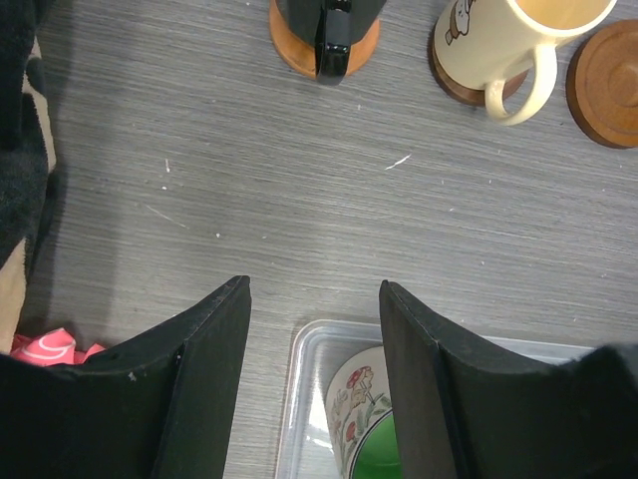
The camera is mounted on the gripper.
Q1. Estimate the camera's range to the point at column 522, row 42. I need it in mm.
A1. 243 millimeters

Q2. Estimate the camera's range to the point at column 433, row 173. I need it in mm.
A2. 330 millimeters

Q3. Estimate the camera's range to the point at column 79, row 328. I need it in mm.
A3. 303 millimeters

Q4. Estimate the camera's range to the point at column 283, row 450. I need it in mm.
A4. 322 millimeters

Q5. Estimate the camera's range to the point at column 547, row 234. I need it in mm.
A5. 343 millimeters

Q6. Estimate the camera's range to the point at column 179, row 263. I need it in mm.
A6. 310 millimeters

